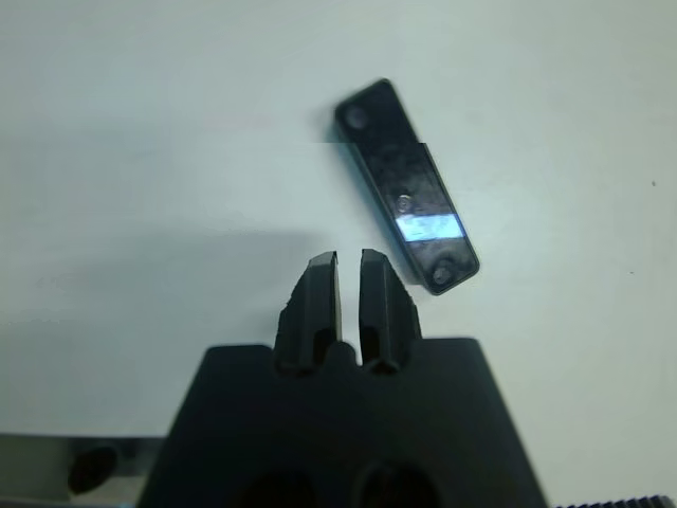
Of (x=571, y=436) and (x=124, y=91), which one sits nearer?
(x=124, y=91)

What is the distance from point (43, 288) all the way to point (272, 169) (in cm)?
11.1

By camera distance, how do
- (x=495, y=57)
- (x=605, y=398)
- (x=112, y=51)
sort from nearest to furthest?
(x=112, y=51) < (x=495, y=57) < (x=605, y=398)

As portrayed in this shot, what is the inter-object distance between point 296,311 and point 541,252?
143mm

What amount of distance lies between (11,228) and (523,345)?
9.87 inches

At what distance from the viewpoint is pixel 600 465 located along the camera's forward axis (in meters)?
0.206

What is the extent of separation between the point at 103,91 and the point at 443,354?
0.514 ft

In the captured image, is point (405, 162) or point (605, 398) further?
point (605, 398)

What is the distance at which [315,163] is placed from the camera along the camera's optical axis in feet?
0.456

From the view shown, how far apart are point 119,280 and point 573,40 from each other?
0.236 m

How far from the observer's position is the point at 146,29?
119 mm

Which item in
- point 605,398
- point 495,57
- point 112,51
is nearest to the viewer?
point 112,51

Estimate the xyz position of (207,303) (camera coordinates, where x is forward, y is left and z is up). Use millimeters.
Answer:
(144, 65, -15)

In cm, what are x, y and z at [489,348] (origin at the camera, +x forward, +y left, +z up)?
(17.3, -7.7, -4.3)

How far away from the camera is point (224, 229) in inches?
5.46

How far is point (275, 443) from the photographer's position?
47mm

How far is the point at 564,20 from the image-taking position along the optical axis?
142 mm

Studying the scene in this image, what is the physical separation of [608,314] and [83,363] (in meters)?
0.275

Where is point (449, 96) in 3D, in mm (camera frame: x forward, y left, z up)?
(142, -45, 79)

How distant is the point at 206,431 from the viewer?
4.9 centimetres

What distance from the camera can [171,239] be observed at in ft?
0.447

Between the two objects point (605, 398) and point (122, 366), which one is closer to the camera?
point (122, 366)

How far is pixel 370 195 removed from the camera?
14.6 centimetres
